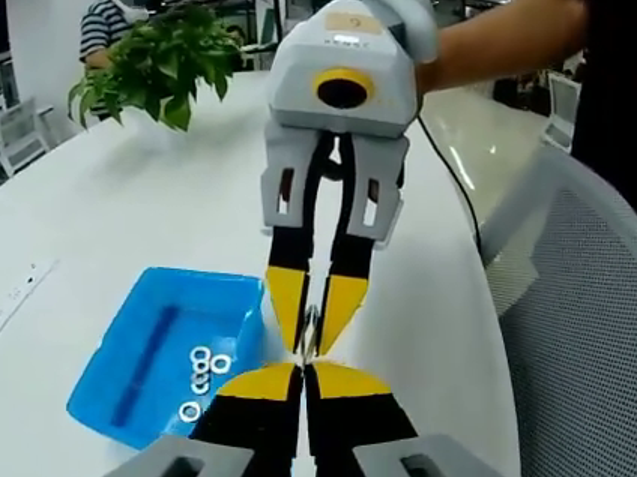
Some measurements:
The picture puts the spot at pixel <283, 83> at a depth of 13 cm.
The distance between the lens and the spot at pixel <489, 93> is 438 cm.
In the real scene, the spot at pixel <484, 461> and the spot at pixel <90, 141> are separated by 115 cm, point to point.
